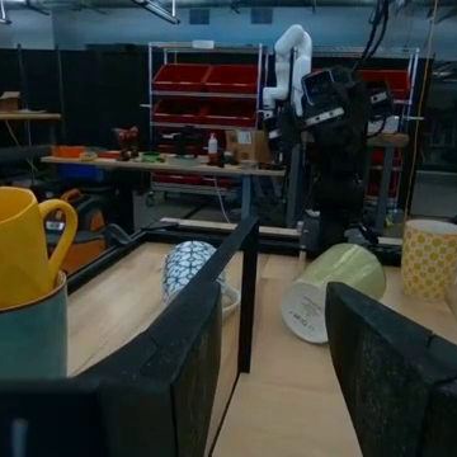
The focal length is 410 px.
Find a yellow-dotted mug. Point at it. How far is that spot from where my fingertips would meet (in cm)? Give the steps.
Where the fingertips would meet: pixel (282, 305), depth: about 11.0 cm
Yellow-dotted mug: pixel (437, 240), depth: about 58.2 cm
Ahead = object depth - fingertip depth = 58.2 - 11.0 = 47.2 cm
Right of the fingertips: about 26.4 cm
Down from the fingertips: about -0.9 cm
Distance = sqrt(ahead^2 + right^2 + down^2) = sqrt(47.2^2 + 26.4^2 + (-0.9)^2) = 54.1 cm
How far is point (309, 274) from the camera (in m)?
0.476
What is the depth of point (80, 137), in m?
4.870
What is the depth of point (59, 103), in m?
4.836
